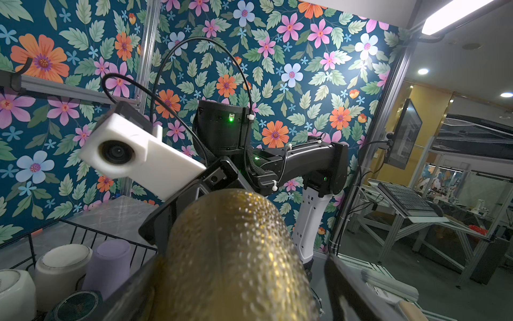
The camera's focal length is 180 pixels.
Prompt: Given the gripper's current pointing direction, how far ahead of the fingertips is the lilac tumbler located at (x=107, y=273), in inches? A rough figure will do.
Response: 6 in

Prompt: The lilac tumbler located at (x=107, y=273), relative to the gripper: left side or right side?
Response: left

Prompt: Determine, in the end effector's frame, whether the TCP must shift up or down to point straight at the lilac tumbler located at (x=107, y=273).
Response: down

